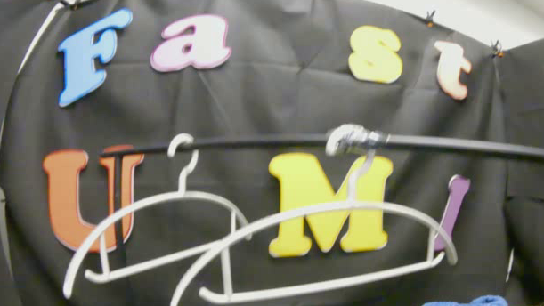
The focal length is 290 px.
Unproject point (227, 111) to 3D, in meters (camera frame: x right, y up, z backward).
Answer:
(-0.116, 0.123, -0.724)

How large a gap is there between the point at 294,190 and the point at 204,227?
240 mm

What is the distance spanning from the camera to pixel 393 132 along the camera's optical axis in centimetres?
78.8

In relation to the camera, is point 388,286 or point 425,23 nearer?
point 388,286

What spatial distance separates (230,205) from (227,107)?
0.282 meters

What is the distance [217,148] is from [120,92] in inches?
20.15

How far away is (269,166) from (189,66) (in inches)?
15.11

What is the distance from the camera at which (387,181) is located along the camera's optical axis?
72.9 centimetres

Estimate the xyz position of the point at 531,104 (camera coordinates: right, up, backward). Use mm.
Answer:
(870, 273, -681)

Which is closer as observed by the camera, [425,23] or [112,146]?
[112,146]

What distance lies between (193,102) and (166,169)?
20.1cm

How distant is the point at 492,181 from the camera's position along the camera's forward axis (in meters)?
0.710

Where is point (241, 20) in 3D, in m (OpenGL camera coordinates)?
(-0.107, 0.452, -0.764)

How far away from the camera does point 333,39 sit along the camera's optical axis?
0.804 metres

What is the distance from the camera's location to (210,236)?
0.635 meters

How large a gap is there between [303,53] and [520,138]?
764 millimetres

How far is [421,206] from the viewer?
2.403 ft

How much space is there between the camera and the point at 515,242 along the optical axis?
2.139ft

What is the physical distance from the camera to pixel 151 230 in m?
0.617

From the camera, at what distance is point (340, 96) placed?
0.778 meters

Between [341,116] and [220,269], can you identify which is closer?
[220,269]
